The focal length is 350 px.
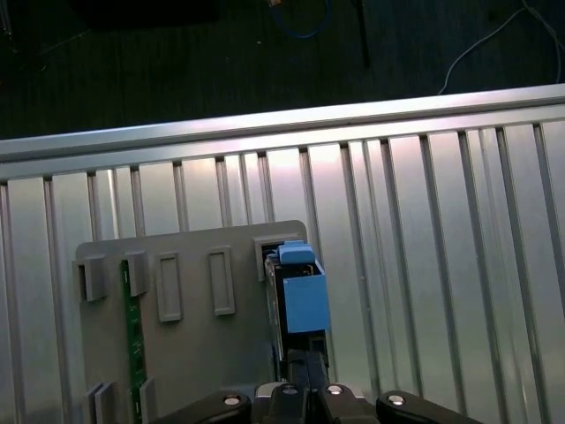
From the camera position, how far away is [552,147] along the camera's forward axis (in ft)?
1.140

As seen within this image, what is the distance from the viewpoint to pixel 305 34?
1.191 meters

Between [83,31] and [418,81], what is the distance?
1.144 metres

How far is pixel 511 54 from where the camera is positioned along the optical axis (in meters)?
1.249

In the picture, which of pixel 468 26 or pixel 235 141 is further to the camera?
pixel 468 26

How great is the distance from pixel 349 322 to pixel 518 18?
1.478 meters

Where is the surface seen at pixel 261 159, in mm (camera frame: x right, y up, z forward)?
(-20, 54, 333)

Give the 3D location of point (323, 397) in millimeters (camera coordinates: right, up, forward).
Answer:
(12, -55, 106)

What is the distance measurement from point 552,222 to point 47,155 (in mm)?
490

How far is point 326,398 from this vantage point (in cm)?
10.5

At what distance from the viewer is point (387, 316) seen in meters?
0.329

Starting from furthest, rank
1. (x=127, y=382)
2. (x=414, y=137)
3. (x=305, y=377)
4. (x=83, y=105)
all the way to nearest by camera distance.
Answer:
(x=83, y=105)
(x=414, y=137)
(x=127, y=382)
(x=305, y=377)

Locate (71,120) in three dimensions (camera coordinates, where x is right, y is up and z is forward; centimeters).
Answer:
(-68.7, 31.2, 112.6)

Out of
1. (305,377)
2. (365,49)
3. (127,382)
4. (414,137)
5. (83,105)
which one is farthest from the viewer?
(365,49)

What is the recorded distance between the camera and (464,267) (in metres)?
0.335

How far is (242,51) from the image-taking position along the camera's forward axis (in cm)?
117.2

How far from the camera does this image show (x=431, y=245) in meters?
0.335

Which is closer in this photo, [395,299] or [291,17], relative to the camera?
[395,299]

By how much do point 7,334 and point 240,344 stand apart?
20.6cm

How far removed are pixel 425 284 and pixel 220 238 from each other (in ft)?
0.649

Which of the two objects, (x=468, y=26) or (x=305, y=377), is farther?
(x=468, y=26)

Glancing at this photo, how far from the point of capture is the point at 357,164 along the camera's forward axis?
335 millimetres

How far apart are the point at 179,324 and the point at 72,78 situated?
3.806 feet
